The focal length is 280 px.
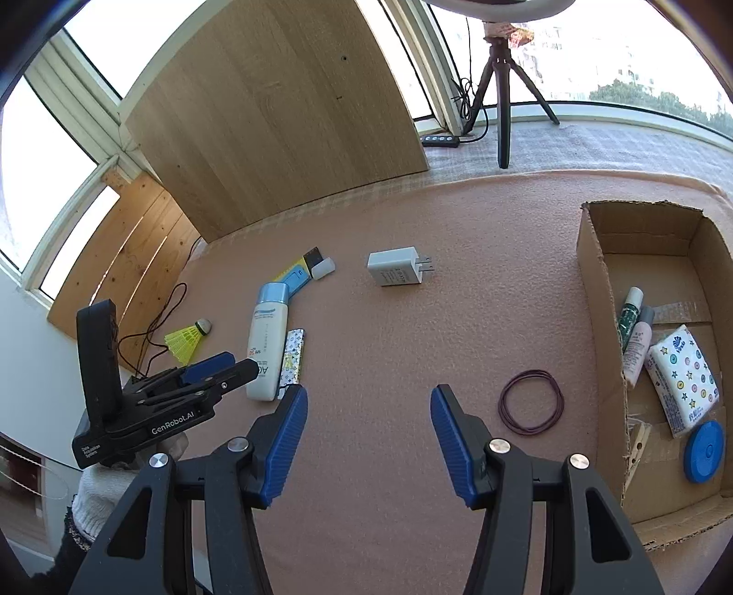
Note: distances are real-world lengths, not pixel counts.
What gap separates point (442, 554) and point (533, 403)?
0.137m

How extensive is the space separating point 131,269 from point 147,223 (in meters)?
0.129

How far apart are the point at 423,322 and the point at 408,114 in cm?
29.0

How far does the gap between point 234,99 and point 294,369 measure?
1.433 ft

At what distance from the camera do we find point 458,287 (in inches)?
10.30

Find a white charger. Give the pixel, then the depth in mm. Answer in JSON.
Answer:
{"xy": [396, 267], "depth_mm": 267}

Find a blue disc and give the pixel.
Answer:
[706,450]

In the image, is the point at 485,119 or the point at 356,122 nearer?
the point at 356,122

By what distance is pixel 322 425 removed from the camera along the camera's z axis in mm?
251

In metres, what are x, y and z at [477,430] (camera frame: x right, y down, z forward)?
(0.036, 0.037, 0.082)

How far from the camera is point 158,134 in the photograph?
1.217ft

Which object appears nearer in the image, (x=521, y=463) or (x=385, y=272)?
(x=521, y=463)

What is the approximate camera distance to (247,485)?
62 mm

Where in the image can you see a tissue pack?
[685,377]

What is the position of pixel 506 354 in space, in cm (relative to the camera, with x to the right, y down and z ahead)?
(11.4, 3.0, 21.2)

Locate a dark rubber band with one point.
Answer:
(531, 401)

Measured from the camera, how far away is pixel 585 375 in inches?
6.77

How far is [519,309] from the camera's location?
223 mm

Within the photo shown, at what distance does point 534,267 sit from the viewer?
0.770 ft

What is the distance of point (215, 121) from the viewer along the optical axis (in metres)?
0.355

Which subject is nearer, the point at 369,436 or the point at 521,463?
the point at 521,463

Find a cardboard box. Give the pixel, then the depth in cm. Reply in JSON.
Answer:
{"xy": [595, 256], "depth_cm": 15.3}
